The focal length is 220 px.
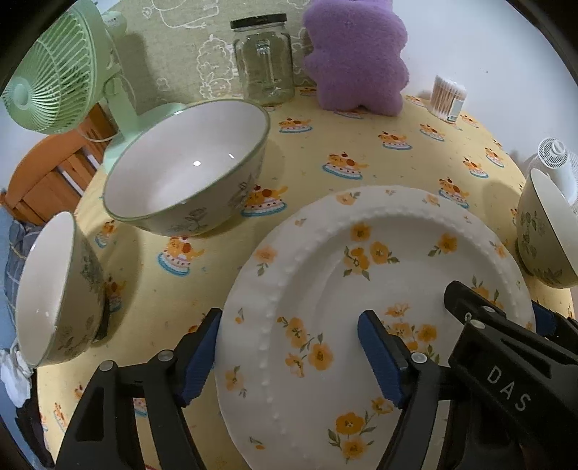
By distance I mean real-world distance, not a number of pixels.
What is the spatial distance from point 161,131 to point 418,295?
237mm

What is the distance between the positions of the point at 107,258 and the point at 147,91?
336 mm

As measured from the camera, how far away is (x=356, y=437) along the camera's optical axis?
8.9 centimetres

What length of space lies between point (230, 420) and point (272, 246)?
9.3 cm

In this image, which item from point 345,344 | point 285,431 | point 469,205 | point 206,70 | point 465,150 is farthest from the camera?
point 206,70

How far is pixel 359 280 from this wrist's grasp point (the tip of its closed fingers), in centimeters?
4.6

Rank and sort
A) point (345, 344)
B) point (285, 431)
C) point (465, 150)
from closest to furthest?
point (285, 431) → point (345, 344) → point (465, 150)

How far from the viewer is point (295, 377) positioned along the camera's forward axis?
0.101 m

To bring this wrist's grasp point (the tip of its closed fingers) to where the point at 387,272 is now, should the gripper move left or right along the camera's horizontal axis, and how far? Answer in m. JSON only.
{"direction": "right", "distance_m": 0.062}

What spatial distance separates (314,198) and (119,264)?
0.616 feet

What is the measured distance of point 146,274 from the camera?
0.512 ft

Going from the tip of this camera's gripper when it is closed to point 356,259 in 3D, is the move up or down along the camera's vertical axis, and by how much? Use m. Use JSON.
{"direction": "up", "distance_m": 0.031}

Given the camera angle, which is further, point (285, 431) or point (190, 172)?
point (190, 172)

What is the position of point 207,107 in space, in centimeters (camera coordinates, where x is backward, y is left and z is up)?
(-14.9, 7.1, 12.3)

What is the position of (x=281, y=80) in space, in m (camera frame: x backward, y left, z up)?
(-0.228, 0.013, 0.227)

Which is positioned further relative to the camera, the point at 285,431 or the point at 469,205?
the point at 469,205

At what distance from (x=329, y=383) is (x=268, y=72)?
0.321 meters

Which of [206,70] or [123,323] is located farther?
[206,70]

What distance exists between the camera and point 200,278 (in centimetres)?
15.2

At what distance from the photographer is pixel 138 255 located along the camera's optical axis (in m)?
0.165

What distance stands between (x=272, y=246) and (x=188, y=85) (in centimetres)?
37.7

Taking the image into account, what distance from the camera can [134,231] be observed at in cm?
17.8

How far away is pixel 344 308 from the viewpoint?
0.413 feet

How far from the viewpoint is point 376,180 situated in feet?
0.603

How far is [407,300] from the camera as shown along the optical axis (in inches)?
4.97

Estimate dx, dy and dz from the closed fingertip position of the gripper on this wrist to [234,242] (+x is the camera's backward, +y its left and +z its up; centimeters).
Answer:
(-3.3, 4.2, 4.2)

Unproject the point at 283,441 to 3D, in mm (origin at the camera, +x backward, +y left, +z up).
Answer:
(-73, 3, -85)
